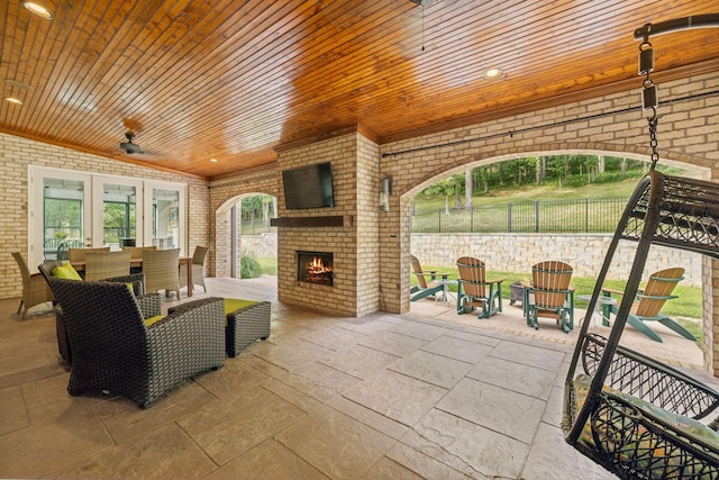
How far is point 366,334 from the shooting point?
12.0ft

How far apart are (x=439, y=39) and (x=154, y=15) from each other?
2.28 metres

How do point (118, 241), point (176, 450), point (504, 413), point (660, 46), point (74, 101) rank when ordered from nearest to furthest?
point (176, 450)
point (504, 413)
point (660, 46)
point (74, 101)
point (118, 241)

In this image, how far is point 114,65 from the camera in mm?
2963

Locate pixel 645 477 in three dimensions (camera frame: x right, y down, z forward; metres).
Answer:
(1.06, 0.87, 1.08)

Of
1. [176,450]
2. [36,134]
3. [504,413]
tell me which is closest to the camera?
[176,450]

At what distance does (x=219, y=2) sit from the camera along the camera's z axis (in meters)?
2.11

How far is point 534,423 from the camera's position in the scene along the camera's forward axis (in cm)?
196

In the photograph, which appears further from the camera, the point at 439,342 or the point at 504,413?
the point at 439,342

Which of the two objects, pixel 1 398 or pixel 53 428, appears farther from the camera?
pixel 1 398

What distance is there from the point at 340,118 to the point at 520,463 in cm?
407

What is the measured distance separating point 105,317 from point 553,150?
15.2 ft

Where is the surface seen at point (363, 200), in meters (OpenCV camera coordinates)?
(0.06, -0.60, 4.48)

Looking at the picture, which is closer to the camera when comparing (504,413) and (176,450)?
(176,450)

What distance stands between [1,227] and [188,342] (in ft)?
20.1

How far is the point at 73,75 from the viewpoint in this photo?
320cm

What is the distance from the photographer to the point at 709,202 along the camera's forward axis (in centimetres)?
105

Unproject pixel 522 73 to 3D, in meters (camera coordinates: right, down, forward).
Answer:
(1.65, -1.68, 2.95)

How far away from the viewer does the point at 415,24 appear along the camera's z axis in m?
2.28

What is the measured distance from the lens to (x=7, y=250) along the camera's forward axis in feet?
17.8

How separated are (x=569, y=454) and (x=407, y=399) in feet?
3.29

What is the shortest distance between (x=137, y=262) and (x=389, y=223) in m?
4.49

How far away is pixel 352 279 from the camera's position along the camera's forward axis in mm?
4398
